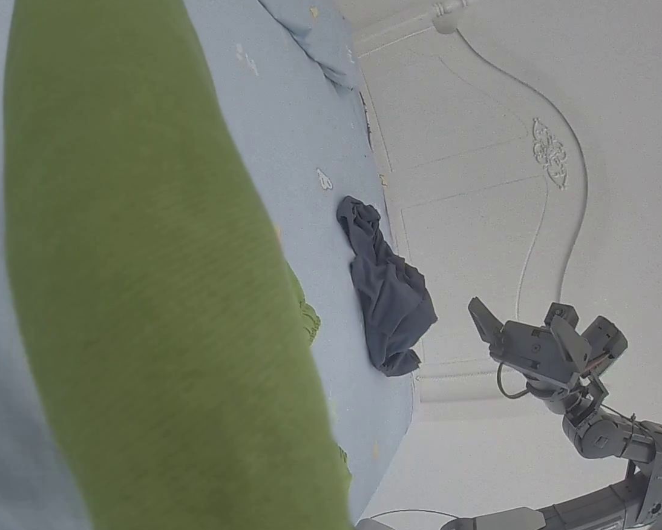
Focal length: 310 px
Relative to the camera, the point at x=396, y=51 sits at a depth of 1.11m.
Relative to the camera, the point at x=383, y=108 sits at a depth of 1.11m.
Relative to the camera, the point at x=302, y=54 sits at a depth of 0.62m.
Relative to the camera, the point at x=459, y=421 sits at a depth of 0.88m.
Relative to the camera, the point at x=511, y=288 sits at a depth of 0.89m.
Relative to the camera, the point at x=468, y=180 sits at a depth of 0.97m.
